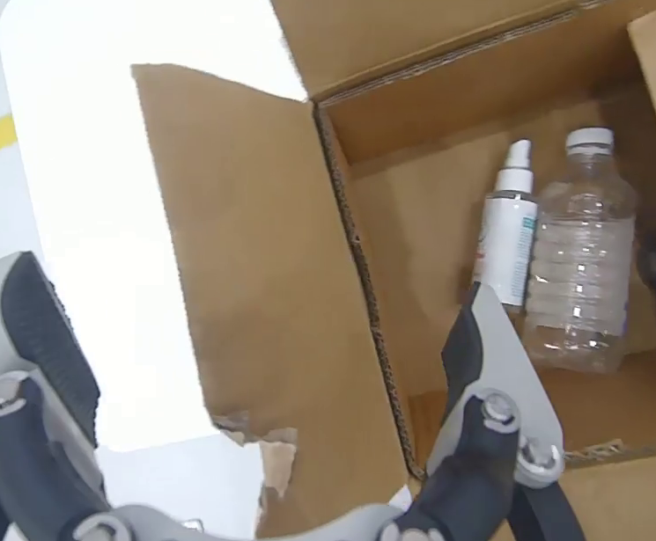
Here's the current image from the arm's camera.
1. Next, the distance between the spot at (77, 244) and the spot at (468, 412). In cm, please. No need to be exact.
49 cm
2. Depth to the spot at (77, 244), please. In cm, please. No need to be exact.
46 cm
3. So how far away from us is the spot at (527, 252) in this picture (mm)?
333 mm
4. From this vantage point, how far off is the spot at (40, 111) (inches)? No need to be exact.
18 in
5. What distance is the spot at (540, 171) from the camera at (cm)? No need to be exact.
37 cm
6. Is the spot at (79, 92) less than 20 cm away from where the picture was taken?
no
